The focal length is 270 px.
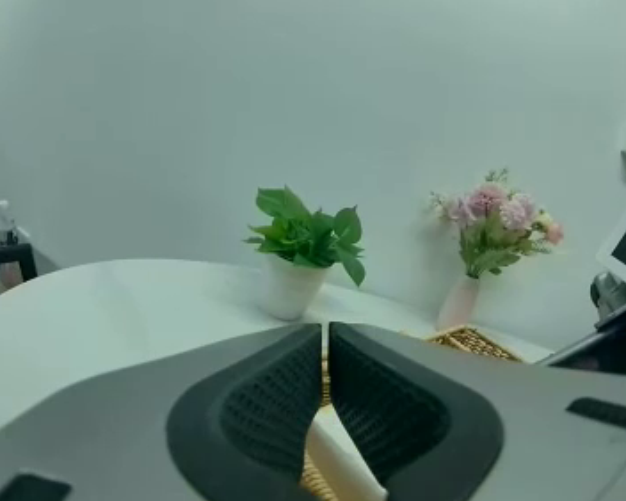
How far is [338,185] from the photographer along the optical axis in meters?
0.547

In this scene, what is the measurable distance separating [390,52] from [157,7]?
62.3cm

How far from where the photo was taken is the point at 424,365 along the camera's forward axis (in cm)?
7.6

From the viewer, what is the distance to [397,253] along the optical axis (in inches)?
22.70

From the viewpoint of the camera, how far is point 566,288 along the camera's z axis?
1.856 ft

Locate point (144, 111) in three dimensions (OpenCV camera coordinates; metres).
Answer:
(-0.420, -0.325, 0.542)

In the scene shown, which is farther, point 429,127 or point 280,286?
point 429,127

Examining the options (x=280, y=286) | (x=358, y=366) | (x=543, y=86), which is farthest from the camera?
(x=543, y=86)

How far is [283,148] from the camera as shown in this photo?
53.6 centimetres

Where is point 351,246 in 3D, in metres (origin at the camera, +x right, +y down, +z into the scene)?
(0.058, -0.006, 0.409)

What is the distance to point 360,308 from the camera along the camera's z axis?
53.2 cm

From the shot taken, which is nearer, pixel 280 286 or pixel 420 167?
pixel 280 286

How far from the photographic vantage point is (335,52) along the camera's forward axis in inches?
18.55

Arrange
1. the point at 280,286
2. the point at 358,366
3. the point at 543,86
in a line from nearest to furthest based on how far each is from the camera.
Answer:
the point at 358,366 < the point at 280,286 < the point at 543,86

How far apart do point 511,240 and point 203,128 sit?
26.52 inches

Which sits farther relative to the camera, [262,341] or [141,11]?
[141,11]

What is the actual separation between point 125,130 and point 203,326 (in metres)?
0.551

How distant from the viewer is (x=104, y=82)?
53.3 centimetres

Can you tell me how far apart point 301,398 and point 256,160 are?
524mm

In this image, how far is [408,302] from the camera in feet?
1.987

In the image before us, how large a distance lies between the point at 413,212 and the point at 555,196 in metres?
0.379

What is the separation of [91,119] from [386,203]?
2.642 ft

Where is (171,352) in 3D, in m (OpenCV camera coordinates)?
(-0.162, 0.123, 0.294)
